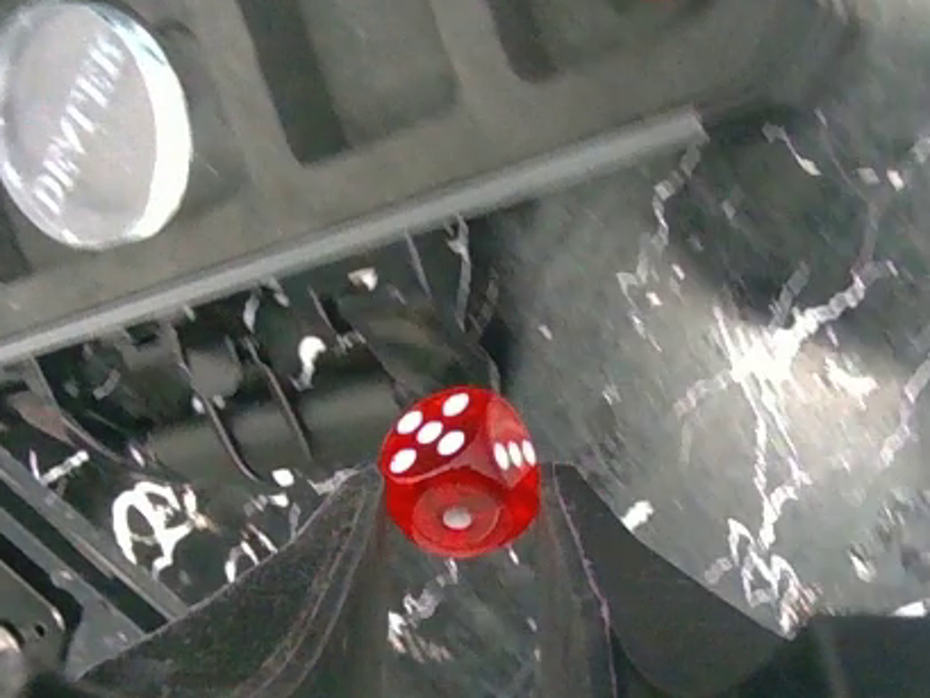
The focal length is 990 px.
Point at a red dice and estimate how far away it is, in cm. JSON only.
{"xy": [460, 458], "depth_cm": 13.4}
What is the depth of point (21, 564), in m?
0.37
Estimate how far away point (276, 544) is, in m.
0.31
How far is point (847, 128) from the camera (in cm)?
20.7
